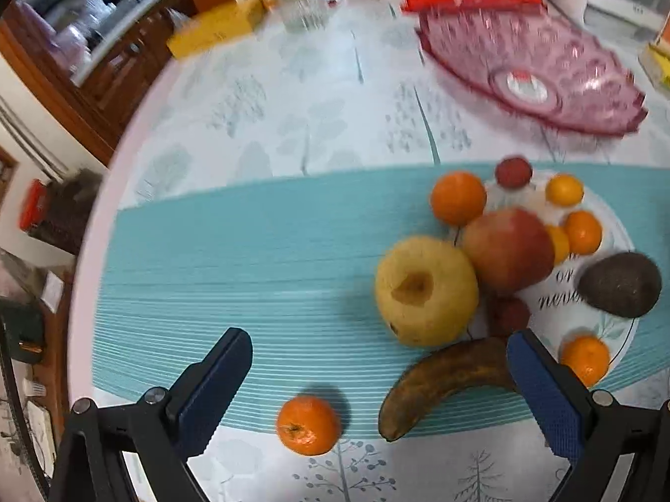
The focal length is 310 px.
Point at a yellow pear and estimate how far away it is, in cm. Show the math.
Location: (426, 281)
Endpoints: (426, 236), (426, 347)
Size in the image = 347 - 236 = 111 px
Actual size ≈ 6.8 cm
Depth = focal length · actual size / size in the image = 310 · 6.8 / 111 = 19.0 cm
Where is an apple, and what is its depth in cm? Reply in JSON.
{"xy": [508, 247], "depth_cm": 18.0}
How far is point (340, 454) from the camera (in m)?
0.19
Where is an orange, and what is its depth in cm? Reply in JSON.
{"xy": [307, 422], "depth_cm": 17.0}
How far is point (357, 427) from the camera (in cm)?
19.7
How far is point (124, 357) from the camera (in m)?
0.23
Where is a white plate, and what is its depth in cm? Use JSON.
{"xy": [561, 317], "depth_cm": 21.2}
